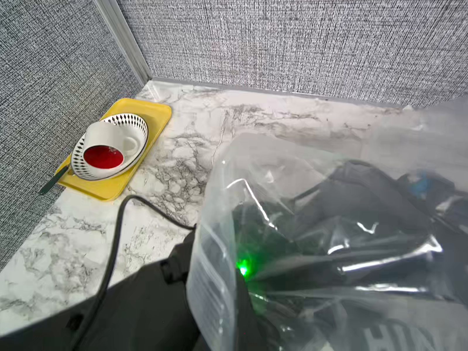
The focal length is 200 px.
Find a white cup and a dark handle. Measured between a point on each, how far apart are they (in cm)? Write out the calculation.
White cup: pixel (108, 148), depth ≈ 49.6 cm
Dark handle: pixel (60, 173), depth ≈ 52.1 cm
Offset in the image plane ≈ 15.7 cm
Depth offset = 52.1 − 49.6 = 2.5 cm
Total distance = √(offset in the image plane² + depth offset²) = √(15.7² + 2.5²) = 15.9 cm
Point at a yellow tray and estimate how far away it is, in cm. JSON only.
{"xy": [107, 189], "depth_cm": 49.1}
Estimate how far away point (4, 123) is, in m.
0.451
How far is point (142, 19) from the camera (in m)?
0.610
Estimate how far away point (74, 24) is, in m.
0.533
